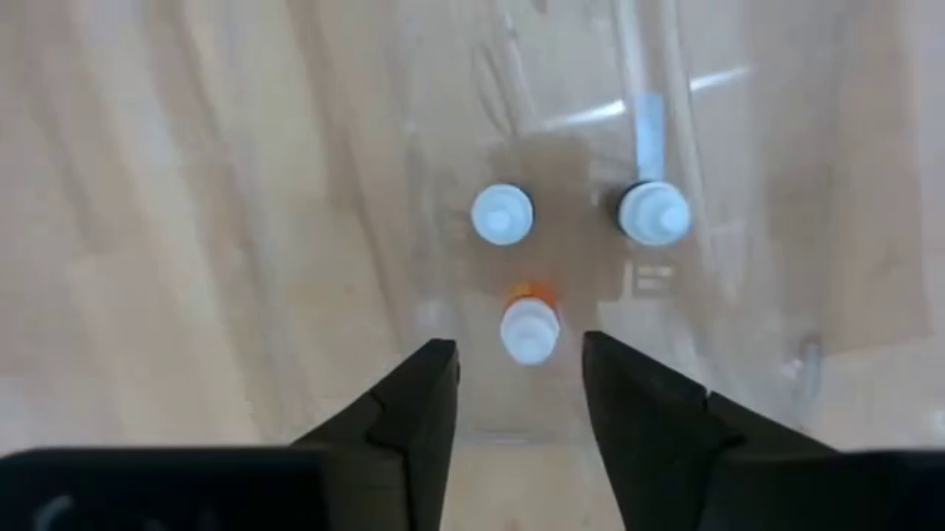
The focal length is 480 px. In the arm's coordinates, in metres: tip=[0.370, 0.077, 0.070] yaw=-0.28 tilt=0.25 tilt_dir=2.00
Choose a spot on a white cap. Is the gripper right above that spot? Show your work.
White cap: at (504, 213)
Where the gripper would land: (535, 282)
Gap right in the picture ≈ -0.009 m
Gap up in the picture ≈ 0.028 m
Picture right, in the arm's axes = (cos(yaw), sin(yaw)) = (cos(-0.28), sin(-0.28)) = (0.961, -0.276)
Picture up, in the arm's axes = (-sin(yaw), cos(yaw)) = (0.276, 0.961)
Move = gap right × picture right + gap up × picture up = -0.009 × (0.961, -0.276) + 0.028 × (0.276, 0.961) = (-0.001, 0.029) m
Target = tip + move = (0.370, 0.077) + (-0.001, 0.029) = (0.369, 0.106) m
Length of the move = √((-0.001)² + 0.029²) = 0.029 m
Lined up (within 0.02 m)? 0.029 ≥ 0.02, so no
